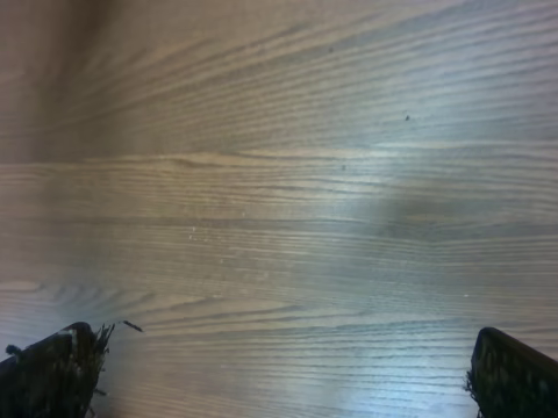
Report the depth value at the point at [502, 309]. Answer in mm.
331 millimetres.
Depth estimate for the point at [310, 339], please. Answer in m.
Close to 0.397 metres.
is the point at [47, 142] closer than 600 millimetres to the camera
yep
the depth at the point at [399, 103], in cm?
It's 34.2 centimetres away.
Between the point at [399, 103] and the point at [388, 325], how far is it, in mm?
About 213 millimetres.
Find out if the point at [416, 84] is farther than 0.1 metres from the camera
yep
